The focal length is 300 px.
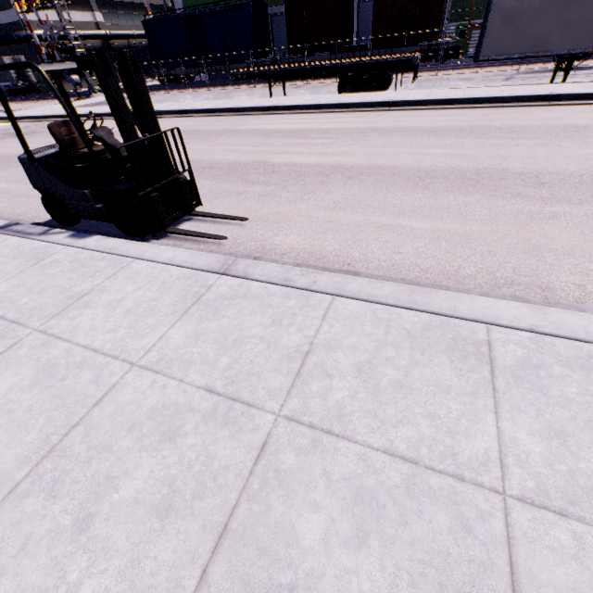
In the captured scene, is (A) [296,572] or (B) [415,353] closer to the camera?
(A) [296,572]

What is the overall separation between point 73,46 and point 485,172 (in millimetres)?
33602

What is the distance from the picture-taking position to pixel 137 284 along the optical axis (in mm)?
3182

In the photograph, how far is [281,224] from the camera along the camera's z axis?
15.1ft

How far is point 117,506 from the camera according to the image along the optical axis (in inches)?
62.4

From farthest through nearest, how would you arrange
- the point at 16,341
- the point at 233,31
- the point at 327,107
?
the point at 233,31 > the point at 327,107 > the point at 16,341

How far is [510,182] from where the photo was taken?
5082 millimetres

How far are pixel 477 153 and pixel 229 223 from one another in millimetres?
5646

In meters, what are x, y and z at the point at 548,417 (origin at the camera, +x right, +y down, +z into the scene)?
(1.49, 0.71, 1.75)

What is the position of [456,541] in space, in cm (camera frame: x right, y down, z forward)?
(73, 112, 136)

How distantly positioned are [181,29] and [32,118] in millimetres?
15160

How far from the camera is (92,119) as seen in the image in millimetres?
16594

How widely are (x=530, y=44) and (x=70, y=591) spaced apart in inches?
735

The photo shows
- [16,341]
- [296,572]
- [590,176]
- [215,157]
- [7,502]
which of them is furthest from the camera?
[215,157]

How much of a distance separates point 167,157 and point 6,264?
248cm

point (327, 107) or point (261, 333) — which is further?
point (327, 107)

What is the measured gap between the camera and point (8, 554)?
146 centimetres

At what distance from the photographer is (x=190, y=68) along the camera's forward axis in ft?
89.5

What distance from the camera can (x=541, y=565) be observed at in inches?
50.2

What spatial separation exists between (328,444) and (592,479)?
1.33 meters

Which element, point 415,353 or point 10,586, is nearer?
point 10,586

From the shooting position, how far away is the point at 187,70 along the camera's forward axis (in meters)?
27.7

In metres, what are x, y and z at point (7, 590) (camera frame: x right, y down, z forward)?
(-1.32, 1.35, 1.36)
